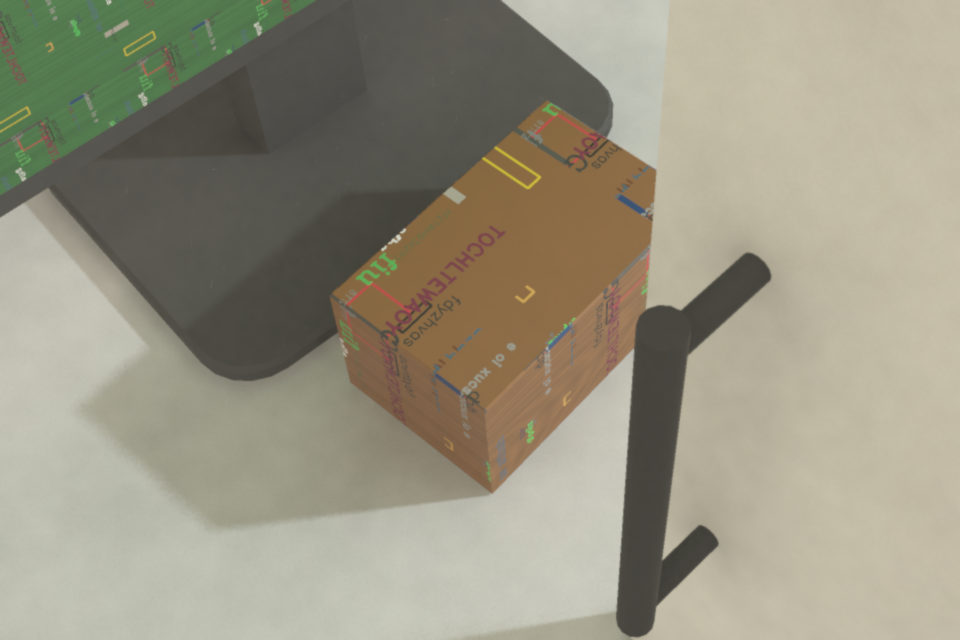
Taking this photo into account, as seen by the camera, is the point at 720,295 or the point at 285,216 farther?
the point at 285,216

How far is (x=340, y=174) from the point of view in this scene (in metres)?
0.66

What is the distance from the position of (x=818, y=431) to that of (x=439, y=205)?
26.1 cm

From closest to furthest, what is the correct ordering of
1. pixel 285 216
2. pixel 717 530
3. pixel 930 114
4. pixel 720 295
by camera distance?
pixel 930 114 → pixel 720 295 → pixel 717 530 → pixel 285 216

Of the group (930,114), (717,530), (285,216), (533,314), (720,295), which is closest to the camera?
(930,114)

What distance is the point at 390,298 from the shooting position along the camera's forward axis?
0.56 meters

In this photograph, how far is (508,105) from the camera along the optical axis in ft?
2.22

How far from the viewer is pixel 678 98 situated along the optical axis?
0.988ft

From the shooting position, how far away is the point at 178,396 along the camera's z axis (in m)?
0.61

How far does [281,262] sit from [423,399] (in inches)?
4.29

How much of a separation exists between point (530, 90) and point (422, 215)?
0.13 metres

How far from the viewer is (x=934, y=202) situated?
262 millimetres

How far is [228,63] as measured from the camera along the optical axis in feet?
1.96

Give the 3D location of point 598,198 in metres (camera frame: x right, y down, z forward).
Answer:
(0.045, -0.046, 0.576)

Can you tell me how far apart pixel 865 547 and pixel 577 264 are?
0.716 feet

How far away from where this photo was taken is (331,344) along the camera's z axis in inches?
24.53

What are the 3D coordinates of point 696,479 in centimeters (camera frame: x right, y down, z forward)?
(5.9, 4.4, 41.2)

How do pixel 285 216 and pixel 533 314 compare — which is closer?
pixel 533 314

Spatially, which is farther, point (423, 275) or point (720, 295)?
point (423, 275)

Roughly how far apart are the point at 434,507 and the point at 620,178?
145 millimetres

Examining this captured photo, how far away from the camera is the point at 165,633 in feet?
1.83

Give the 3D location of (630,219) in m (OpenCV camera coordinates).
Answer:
(0.057, -0.038, 0.570)

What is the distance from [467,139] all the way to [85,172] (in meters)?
0.17
